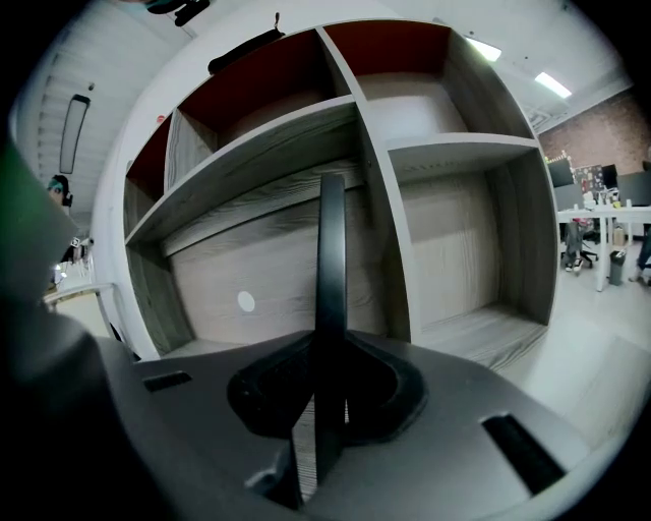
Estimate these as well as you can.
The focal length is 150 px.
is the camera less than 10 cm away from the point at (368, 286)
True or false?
false
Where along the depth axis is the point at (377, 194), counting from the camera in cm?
16.6
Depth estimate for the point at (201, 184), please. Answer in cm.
18.5
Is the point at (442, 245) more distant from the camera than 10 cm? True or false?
true
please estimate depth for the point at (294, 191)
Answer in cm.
25.7
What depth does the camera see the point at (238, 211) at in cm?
27.9
